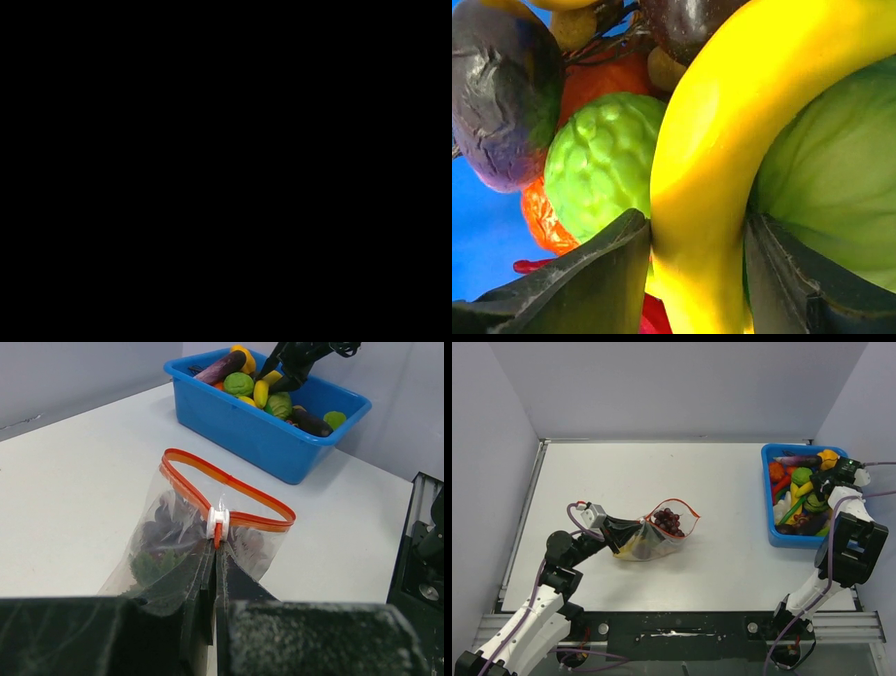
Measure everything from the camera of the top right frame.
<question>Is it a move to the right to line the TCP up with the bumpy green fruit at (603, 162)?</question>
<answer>no</answer>
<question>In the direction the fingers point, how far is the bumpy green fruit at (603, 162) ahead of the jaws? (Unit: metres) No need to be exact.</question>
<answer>0.02 metres</answer>
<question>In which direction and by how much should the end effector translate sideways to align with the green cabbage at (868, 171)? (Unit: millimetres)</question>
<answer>50 millimetres right</answer>
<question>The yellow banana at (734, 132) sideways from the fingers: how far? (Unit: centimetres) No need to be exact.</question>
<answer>1 centimetre right</answer>
